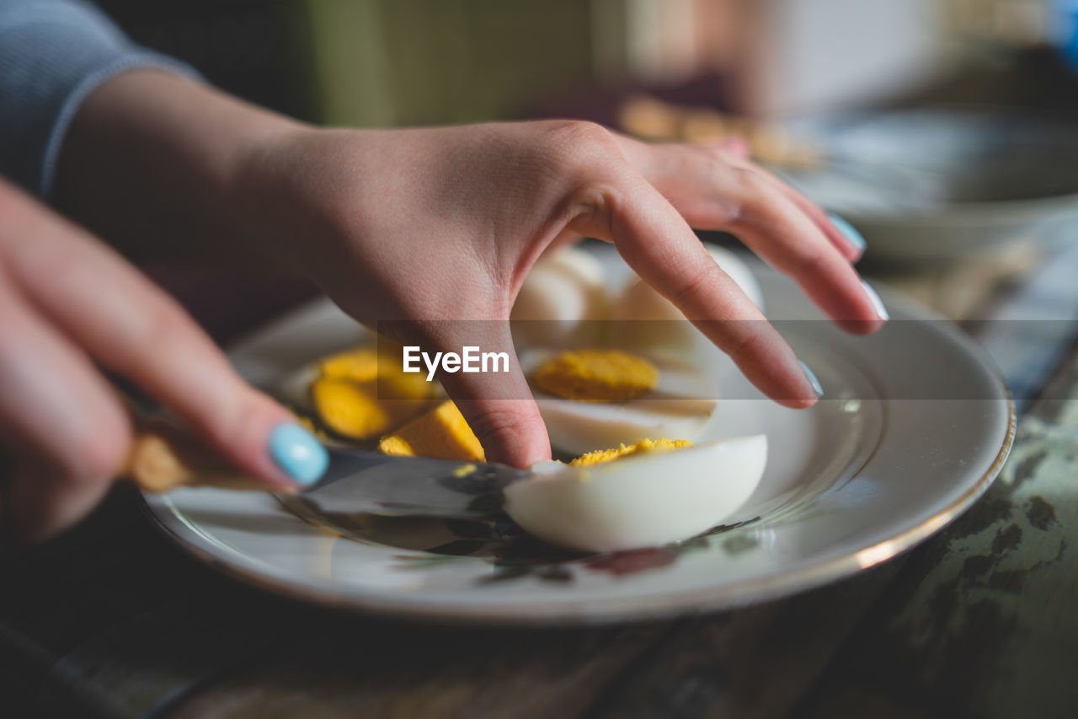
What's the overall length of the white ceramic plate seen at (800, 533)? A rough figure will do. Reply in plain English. The longest side of the white ceramic plate seen at (800, 533) is approximately 189 millimeters.
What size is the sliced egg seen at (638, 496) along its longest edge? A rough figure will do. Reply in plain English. The real-world length of the sliced egg seen at (638, 496) comes to approximately 56 millimeters.
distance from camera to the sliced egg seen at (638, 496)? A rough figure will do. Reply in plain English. The sliced egg seen at (638, 496) lies at roughly 206 millimeters from the camera.
